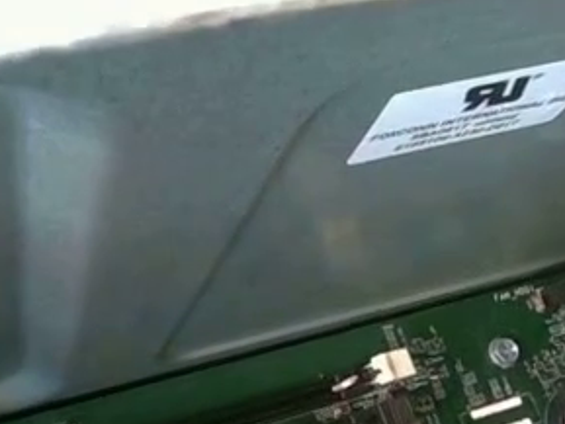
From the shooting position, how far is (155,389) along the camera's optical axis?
0.578 feet

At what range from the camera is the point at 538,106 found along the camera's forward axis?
3.98 inches

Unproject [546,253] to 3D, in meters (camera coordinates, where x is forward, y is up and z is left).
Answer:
(0.203, -0.011, -0.064)

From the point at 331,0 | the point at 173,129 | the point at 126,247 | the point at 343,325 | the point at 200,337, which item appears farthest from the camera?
the point at 343,325

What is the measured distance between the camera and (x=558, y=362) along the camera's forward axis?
0.213m

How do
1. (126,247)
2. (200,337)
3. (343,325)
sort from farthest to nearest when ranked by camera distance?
(343,325) > (200,337) > (126,247)

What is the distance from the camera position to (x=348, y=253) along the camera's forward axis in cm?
13.9

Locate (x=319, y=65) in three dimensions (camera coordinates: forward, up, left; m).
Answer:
(0.071, 0.013, -0.003)

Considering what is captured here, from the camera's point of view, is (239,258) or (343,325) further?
(343,325)

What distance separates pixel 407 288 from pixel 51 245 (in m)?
0.112

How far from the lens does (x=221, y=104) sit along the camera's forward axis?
7.2cm

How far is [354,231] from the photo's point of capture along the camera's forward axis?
12.7cm

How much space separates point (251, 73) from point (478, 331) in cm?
15.7

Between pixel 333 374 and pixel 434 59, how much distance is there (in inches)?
4.89

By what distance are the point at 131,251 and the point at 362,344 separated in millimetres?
109

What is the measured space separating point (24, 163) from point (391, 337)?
142 mm

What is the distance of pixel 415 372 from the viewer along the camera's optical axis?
0.199 meters

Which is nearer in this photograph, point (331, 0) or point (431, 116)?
point (331, 0)

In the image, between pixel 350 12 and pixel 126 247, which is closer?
pixel 350 12

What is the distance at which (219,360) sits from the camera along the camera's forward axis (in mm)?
182

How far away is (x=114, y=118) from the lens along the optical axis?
68 mm

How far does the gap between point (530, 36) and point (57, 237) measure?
5.5cm

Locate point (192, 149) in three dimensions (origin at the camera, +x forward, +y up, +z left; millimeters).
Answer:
(78, 6, 9)
